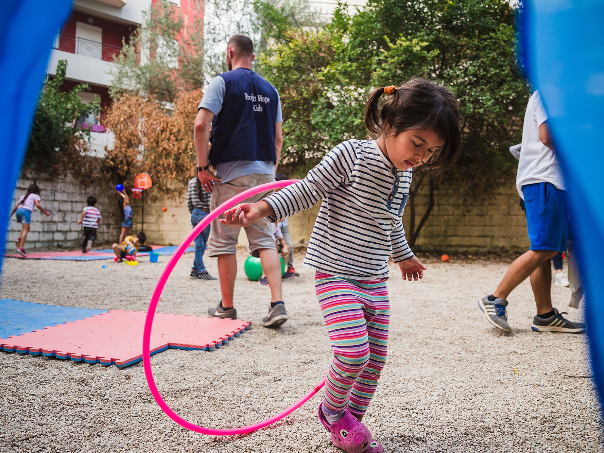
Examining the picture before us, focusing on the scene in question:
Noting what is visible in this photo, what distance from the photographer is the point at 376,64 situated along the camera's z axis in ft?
25.2

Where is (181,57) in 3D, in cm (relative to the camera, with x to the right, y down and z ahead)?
(-437, -613, 1477)

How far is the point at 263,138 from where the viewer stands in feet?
10.3

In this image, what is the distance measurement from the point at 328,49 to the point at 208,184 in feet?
25.4

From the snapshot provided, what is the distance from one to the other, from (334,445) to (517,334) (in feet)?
6.90

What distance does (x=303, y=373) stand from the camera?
7.16ft

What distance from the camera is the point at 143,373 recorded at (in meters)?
2.11

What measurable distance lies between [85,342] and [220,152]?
1.55 meters

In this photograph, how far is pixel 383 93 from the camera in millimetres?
1676

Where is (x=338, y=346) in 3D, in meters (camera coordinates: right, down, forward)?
(0.12, 0.41, 1.40)

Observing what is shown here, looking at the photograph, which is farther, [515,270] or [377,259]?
[515,270]

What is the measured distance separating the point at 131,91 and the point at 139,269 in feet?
31.1

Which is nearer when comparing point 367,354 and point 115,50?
point 367,354

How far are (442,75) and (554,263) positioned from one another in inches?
166

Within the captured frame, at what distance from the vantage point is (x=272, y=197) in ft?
4.71

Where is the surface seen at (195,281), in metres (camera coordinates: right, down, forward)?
(-1.43, 0.74, 5.48)

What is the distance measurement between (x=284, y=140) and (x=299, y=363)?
7.05 metres

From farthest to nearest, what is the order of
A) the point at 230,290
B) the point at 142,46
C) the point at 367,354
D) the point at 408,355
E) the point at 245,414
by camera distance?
the point at 142,46, the point at 230,290, the point at 408,355, the point at 245,414, the point at 367,354

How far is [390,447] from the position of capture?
1495 mm

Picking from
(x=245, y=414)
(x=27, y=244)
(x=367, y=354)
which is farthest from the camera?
(x=27, y=244)

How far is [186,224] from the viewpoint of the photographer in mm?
12191

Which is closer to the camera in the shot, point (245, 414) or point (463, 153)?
point (245, 414)

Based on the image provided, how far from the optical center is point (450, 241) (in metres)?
9.85
